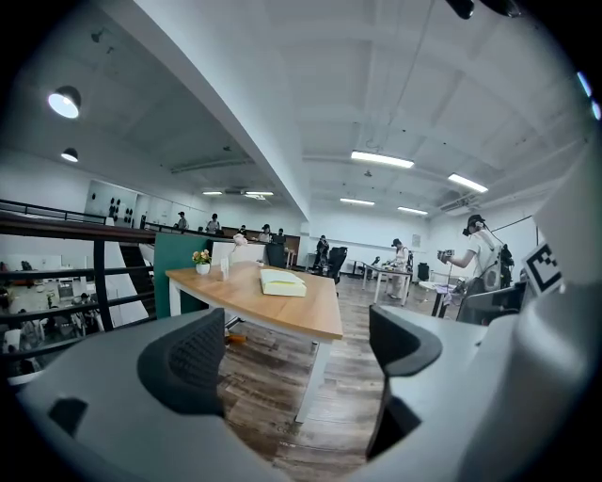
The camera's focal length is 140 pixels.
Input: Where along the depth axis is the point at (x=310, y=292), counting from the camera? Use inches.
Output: Roughly 35 in.
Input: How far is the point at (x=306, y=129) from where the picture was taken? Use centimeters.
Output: Somewhere near 264 cm.
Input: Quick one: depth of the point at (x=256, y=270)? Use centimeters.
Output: Roughly 120 cm from the viewpoint.
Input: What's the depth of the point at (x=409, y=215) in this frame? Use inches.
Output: It's 211 in away.
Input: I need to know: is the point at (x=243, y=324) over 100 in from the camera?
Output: no
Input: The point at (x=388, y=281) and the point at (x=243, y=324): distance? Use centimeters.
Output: They're about 410 cm apart.
